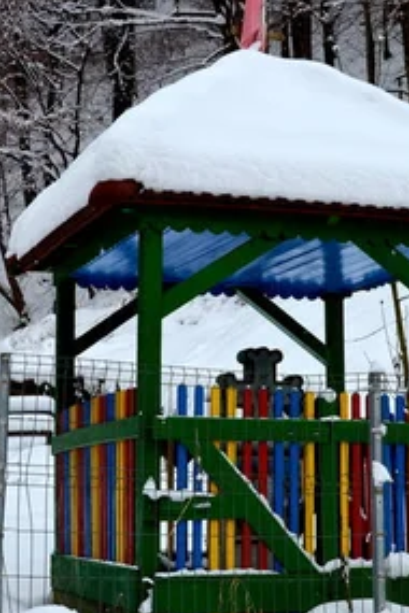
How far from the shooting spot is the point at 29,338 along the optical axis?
80.1ft

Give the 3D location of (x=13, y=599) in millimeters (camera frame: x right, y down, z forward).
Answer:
(-1416, 2177, 9133)

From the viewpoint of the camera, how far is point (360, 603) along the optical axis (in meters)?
7.28

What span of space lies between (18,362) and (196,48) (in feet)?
60.3

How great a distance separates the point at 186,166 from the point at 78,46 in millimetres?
20776

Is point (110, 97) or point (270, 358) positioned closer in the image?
point (270, 358)

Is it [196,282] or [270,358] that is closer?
[196,282]

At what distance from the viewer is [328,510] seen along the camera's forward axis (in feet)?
24.2

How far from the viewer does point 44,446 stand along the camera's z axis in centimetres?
1814

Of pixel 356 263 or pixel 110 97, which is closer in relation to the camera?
pixel 356 263

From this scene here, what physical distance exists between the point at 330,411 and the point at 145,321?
1.30 meters

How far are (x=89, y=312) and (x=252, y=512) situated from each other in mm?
17516

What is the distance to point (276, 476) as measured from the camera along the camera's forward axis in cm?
727

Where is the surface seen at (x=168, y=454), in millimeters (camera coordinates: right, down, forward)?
(-201, 842, 6963)

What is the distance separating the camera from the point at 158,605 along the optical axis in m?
6.85

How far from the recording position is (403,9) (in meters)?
21.5

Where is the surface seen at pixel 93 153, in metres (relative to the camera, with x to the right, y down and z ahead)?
(-0.63, -0.87, 7.16)

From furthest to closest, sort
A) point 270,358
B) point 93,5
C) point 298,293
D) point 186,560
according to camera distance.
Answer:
point 93,5 > point 298,293 > point 270,358 > point 186,560

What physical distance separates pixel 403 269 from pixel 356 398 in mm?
877

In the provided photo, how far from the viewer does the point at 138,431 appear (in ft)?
22.9

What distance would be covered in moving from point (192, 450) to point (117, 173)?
1617 millimetres

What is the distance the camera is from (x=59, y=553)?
8.65 meters

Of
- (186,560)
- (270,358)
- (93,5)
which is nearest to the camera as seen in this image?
(186,560)
